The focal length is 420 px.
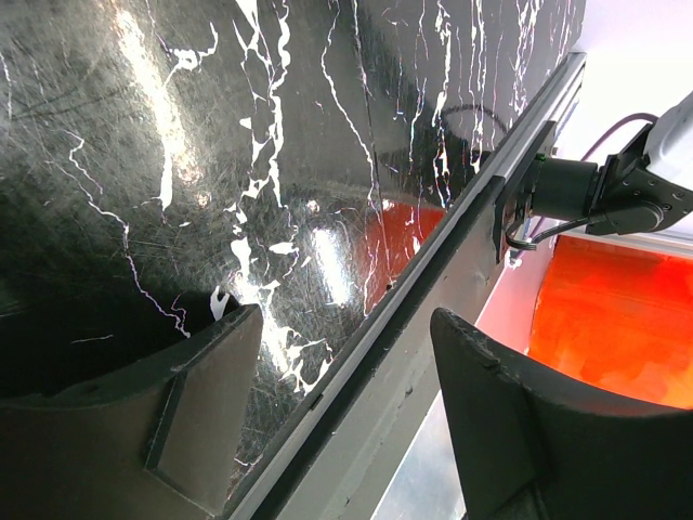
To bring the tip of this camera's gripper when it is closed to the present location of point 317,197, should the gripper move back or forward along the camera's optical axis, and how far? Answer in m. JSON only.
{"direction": "forward", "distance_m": 0.019}

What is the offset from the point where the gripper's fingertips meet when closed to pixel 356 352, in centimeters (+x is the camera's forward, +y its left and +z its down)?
(8.3, -0.7, 2.9)

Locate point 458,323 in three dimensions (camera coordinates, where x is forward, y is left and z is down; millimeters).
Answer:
(122, -32, 17)

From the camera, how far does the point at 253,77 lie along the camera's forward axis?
128mm

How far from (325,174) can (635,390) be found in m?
0.801

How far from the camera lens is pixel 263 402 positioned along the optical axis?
0.172m

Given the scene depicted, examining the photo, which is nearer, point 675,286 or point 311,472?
point 311,472

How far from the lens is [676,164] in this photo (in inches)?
12.95

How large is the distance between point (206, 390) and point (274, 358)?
2.91 inches

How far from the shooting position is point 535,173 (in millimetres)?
430

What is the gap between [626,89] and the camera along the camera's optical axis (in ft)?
2.026

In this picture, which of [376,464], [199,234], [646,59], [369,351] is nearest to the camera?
[199,234]

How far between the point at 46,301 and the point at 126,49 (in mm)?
60

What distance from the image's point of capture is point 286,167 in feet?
0.490

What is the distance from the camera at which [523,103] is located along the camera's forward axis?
39.5cm

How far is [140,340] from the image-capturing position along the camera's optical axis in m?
0.117

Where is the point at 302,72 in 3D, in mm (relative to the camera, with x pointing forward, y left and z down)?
(144, 16, -66)

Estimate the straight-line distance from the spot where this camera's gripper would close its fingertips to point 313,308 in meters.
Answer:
0.038

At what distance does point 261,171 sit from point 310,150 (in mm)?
26

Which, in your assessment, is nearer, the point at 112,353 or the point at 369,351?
the point at 112,353

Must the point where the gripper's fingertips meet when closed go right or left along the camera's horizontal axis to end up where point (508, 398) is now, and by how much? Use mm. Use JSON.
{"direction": "right", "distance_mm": 31}

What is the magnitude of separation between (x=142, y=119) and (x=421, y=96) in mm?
157

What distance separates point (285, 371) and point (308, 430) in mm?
53

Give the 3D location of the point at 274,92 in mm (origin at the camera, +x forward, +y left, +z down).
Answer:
(136, 24, -56)

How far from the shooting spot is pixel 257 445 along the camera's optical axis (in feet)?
0.575

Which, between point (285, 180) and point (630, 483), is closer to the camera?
point (630, 483)

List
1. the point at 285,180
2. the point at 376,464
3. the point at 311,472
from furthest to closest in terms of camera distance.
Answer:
the point at 376,464, the point at 311,472, the point at 285,180
